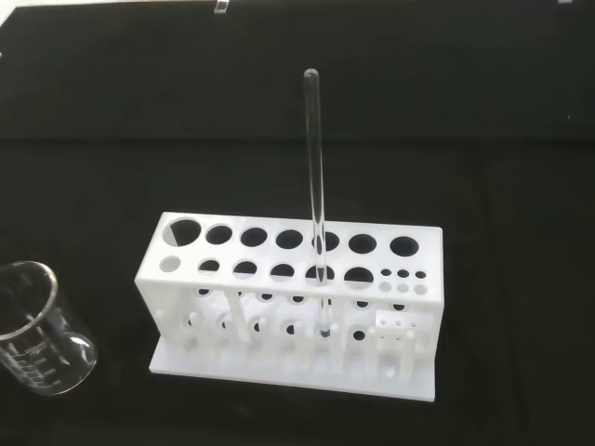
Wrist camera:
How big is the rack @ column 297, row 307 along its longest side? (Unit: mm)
225
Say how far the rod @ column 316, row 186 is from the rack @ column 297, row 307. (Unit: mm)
165
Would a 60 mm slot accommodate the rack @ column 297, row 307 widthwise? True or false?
false
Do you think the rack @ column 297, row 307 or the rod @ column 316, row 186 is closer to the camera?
rod
